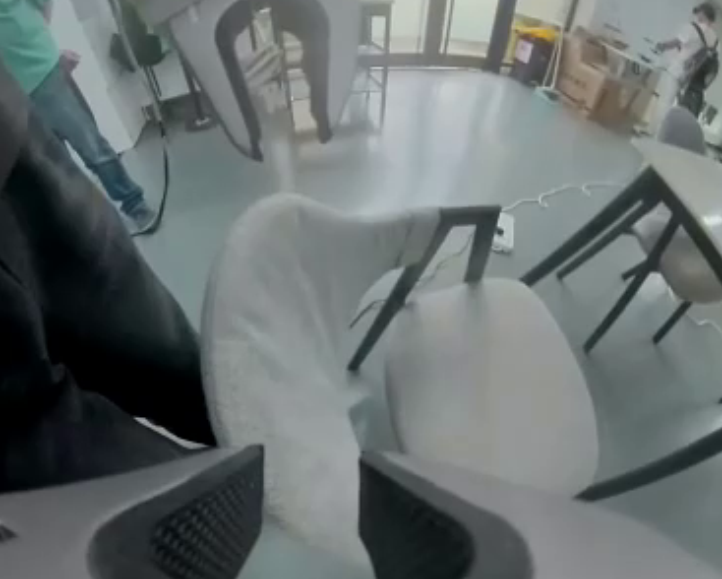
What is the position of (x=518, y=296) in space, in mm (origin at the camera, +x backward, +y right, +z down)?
(-595, 329, 12)

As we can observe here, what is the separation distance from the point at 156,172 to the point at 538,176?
2.393m

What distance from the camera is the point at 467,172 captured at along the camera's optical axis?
1648mm

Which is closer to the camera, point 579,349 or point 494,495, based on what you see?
point 494,495

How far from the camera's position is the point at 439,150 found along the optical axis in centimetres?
176.0

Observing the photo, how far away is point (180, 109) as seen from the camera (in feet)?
6.643

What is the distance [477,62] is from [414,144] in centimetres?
211.9

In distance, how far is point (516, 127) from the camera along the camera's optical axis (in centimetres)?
209.2

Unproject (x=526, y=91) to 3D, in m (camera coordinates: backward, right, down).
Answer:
(-2.637, 1.768, -2.042)

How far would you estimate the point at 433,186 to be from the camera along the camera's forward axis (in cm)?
154.1

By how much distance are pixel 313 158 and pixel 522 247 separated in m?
1.205

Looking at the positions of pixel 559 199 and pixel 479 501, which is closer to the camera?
pixel 479 501

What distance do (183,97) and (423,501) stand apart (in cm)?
294.5

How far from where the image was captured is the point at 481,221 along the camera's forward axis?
1.577 feet

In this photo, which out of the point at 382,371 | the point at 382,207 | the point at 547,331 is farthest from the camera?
the point at 382,207

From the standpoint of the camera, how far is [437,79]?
253.6 centimetres

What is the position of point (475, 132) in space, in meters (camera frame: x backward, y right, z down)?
(-1.950, 0.828, -1.103)

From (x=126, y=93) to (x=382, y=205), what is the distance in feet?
7.162

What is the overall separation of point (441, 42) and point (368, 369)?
3303mm

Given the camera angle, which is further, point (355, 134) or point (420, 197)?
point (355, 134)

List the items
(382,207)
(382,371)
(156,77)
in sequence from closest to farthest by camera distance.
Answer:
(382,371)
(382,207)
(156,77)

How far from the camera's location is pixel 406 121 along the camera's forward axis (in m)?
1.968

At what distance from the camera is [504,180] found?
1631 mm
